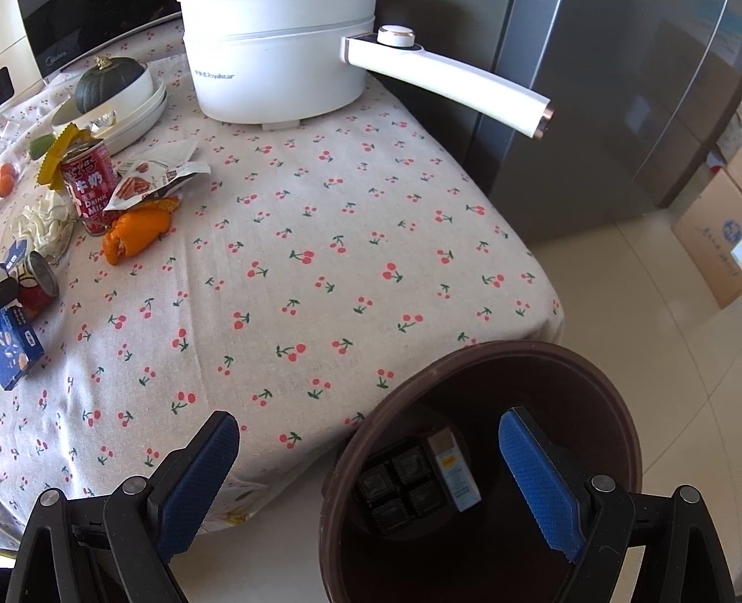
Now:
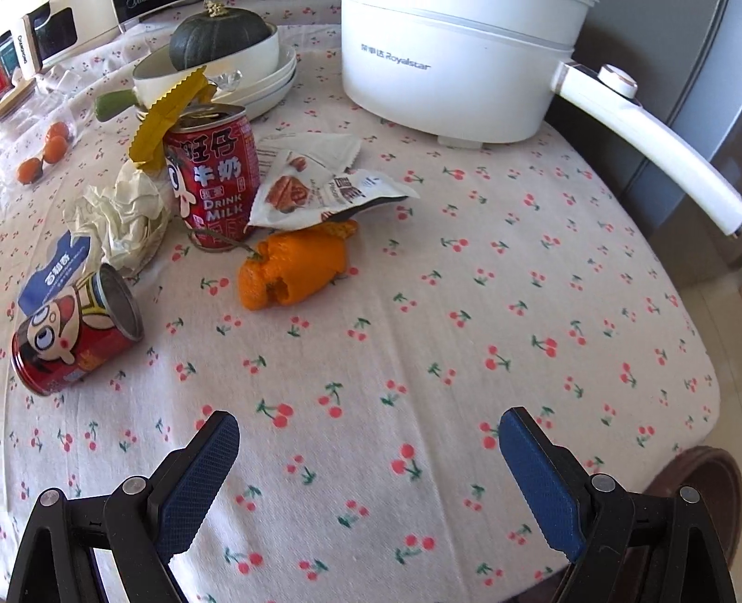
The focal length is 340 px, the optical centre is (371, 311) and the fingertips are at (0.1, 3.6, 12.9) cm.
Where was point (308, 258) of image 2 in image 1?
[136, 224]
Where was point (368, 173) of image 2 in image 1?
[190, 164]
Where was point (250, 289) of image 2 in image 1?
[106, 248]
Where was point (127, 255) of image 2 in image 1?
[47, 245]
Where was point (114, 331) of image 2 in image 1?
[39, 289]
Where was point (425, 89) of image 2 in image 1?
[237, 93]
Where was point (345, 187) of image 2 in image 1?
[172, 176]
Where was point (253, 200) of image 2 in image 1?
[111, 196]
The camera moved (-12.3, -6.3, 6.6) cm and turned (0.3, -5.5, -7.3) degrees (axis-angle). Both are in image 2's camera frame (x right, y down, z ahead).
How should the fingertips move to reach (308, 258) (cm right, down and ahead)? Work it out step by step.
Match in image 1: (136, 224)
Lens distortion: too large to triangulate
Depth ≈ 16.5 cm
Right of the camera = (x − centre x) × depth / focal length = (308 − 371) × 16.5 / 340 = -3.1 cm
Down from the camera = (y − centre y) × depth / focal length = (258 − 311) × 16.5 / 340 = -2.6 cm
From the fingertips = (right, down, depth) − fingertips = (-3.1, -2.6, 16.5) − (0.1, 3.6, 12.9) = (-3.2, -6.2, 3.6) cm
Would the fingertips close on that exact spot? no
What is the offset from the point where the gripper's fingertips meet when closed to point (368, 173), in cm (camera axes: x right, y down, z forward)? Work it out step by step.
Match in image 1: (190, 164)
Lens distortion: too large to triangulate
Depth ≈ 20.9 cm
Right of the camera ≈ -0.2 cm
Down from the camera ≈ -9.0 cm
From the fingertips = (right, down, depth) − fingertips = (-0.2, -9.0, 20.9) − (0.1, 3.6, 12.9) = (-0.3, -12.6, 8.0) cm
Would the fingertips close on that exact spot? no
